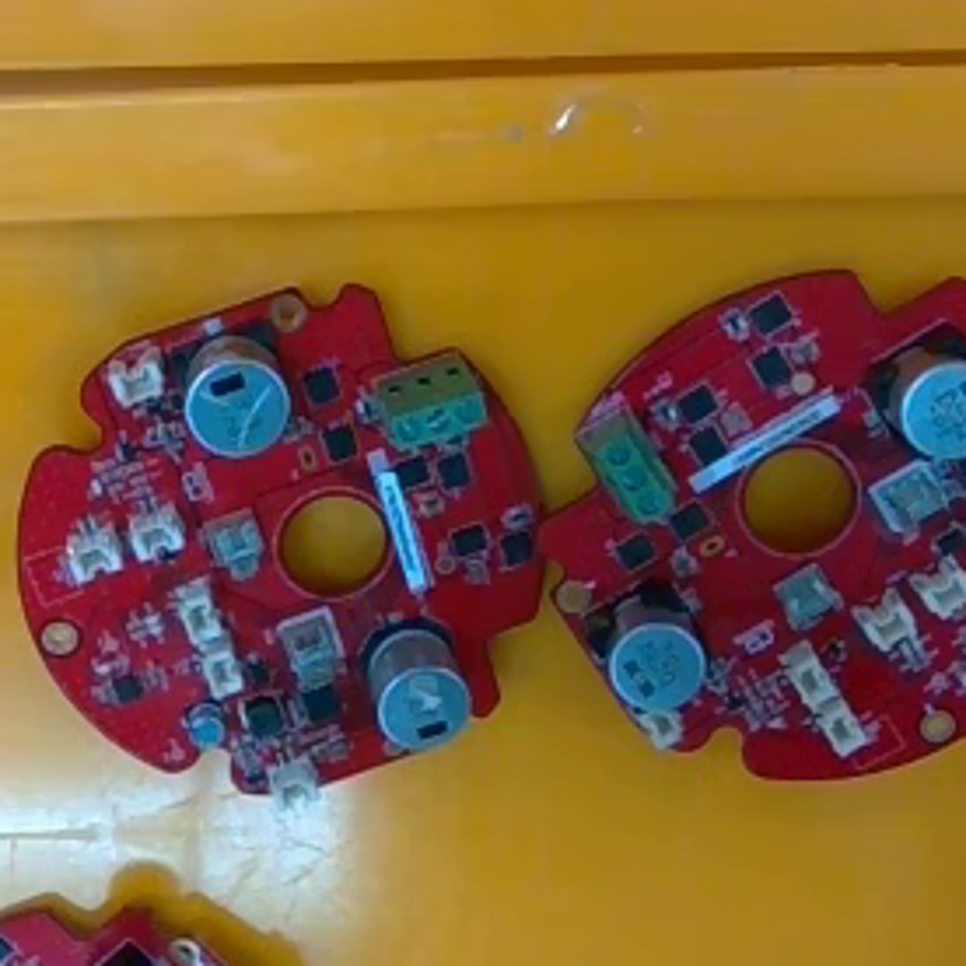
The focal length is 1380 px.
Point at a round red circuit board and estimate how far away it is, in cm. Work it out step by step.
Position in the image: (162, 589)
Edges: (41, 645), (521, 441)
Span in the image = sqrt((521 - 41)^2 + (645 - 441)^2) = 522 px
True span ≈ 9.1 cm
Distance = focal length * true span / span in the image = 1380 * 9.1 / 522 = 24.1 cm
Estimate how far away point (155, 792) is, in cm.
26.9
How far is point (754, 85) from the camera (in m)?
0.16
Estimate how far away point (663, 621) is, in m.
0.23
